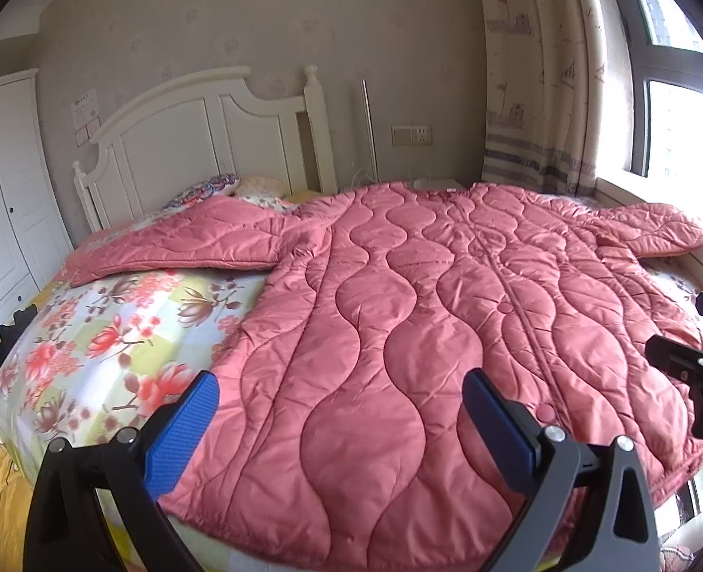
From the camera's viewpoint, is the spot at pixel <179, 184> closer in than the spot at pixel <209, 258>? no
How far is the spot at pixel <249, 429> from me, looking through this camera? 17.2 centimetres
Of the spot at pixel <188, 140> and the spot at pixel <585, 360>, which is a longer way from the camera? the spot at pixel <188, 140>
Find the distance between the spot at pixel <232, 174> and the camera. 107.8 centimetres
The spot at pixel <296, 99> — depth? 102.4 centimetres
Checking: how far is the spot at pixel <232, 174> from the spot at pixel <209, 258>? 89.3 centimetres
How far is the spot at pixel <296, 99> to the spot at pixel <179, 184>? 69.9 centimetres
